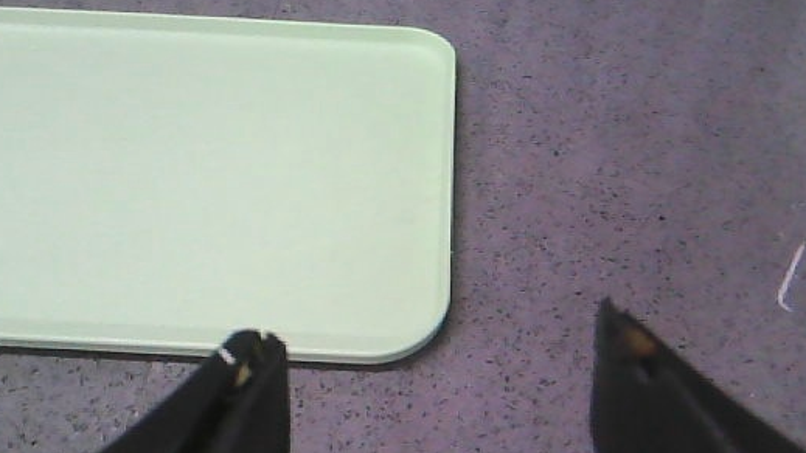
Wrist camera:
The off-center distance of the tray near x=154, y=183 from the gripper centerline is 14.3 cm to the left.
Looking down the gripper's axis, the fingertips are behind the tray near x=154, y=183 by 27.1 cm.
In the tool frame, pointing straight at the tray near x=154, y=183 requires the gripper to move down.
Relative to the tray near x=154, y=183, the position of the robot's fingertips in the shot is lower.
